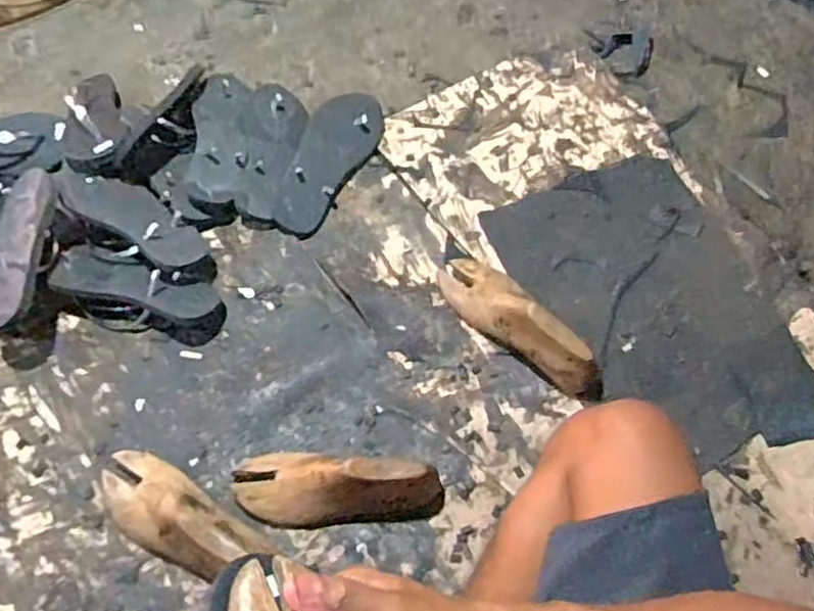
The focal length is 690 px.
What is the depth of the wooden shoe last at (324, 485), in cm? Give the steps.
Edge pixels: (231, 487), (444, 497)
Real size ≈ 23.9 cm
Apparent size = √((444 - 231)² + (497 - 487)²) = 213 px
Distance from the camera = focal length · real size / apparent size = 690 · 23.9 / 213 = 77.4 cm
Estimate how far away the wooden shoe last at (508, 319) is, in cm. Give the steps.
Edge pixels: (438, 270), (600, 391)
Real size ≈ 25.6 cm
Apparent size = √((600 - 438)² + (391 - 270)²) = 202 px
Distance from the camera = focal length · real size / apparent size = 690 · 25.6 / 202 = 87.4 cm
